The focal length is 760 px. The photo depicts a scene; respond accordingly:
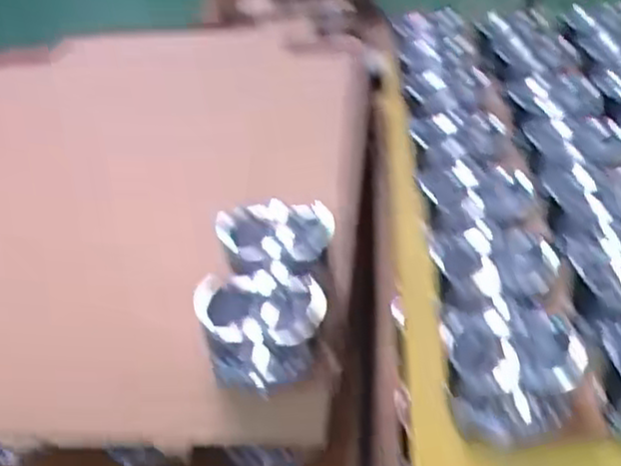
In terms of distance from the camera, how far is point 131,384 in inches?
31.51

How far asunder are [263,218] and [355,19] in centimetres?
153.3

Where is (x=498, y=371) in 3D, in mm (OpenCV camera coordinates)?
(112, 83, 450)

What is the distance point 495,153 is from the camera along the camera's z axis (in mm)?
694

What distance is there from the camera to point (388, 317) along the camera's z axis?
1.999 ft

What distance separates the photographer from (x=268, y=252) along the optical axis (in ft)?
1.84

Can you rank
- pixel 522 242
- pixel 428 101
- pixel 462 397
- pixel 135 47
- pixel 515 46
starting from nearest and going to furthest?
pixel 462 397
pixel 522 242
pixel 428 101
pixel 515 46
pixel 135 47

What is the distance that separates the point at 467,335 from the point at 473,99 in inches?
13.91

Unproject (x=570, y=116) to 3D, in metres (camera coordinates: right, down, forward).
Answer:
(0.248, -0.111, 0.719)

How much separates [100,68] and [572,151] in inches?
24.24

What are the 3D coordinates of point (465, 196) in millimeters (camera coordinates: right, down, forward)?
(125, -30, 610)

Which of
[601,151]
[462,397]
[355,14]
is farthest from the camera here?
[355,14]

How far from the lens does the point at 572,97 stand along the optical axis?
30.46 inches

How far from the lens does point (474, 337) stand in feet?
1.61

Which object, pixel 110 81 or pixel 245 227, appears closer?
pixel 245 227

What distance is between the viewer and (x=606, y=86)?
29.89 inches

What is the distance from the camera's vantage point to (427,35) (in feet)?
2.82

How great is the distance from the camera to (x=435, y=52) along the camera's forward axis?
0.83 m

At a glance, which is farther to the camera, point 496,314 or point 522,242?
point 522,242

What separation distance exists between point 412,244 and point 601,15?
0.40 meters

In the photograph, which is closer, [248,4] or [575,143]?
[575,143]

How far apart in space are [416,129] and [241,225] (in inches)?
7.97

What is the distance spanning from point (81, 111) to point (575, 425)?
2.596 ft
